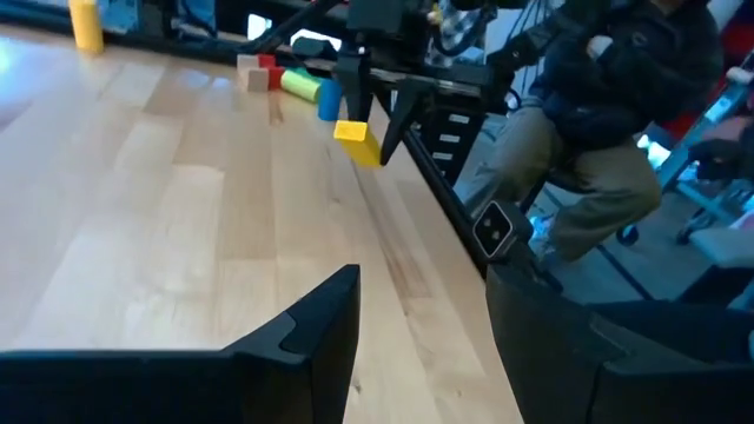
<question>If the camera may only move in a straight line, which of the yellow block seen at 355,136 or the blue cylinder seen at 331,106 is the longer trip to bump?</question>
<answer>the blue cylinder</answer>
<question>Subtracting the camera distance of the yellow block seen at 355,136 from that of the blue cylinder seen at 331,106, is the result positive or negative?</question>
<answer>positive</answer>
